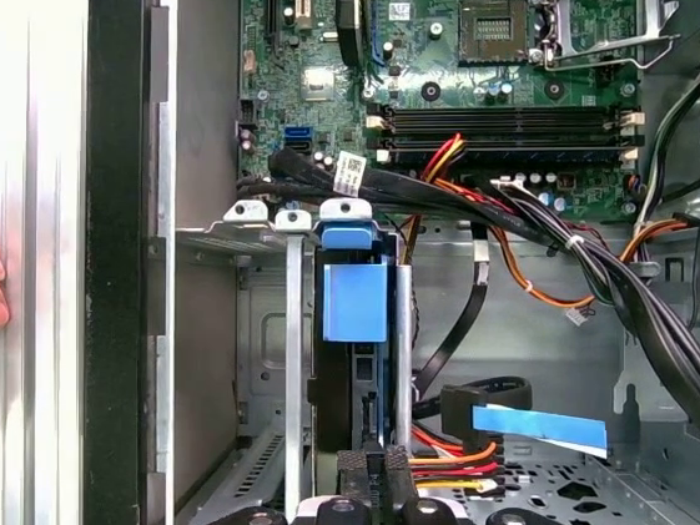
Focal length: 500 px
**If I'm looking through this camera, how far away is the disk at column 354, row 303?**
16.6 cm

**Is the gap between the camera and the surface at column 436, row 319 smaller than 20 cm?**
nope

**depth from camera for the surface at column 544, row 272**
31.6 cm

**How far is the surface at column 685, row 185 from where the picture was taken?**
30.6 cm

**is the surface at column 115, row 322 nearer to camera compared to the surface at column 221, row 465**
yep

**Estimate the distance that separates the surface at column 595, row 182 and the disk at column 354, row 303.**
21.0 cm

